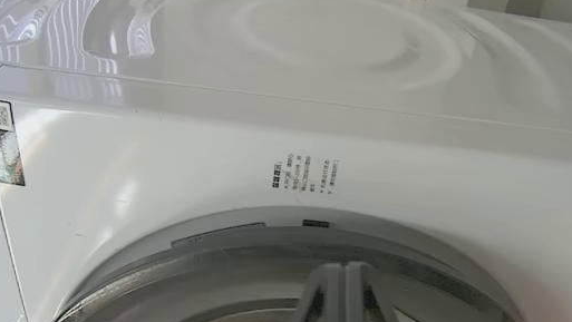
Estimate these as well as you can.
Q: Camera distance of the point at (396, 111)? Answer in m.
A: ~0.469 m
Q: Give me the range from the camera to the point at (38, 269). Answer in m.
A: ~0.488 m
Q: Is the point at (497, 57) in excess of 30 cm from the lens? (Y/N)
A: Y
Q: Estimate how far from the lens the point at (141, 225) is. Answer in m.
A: ~0.459 m
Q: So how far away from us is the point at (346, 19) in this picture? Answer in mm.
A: ~724 mm
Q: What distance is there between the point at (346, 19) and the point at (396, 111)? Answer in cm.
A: ~29.0 cm
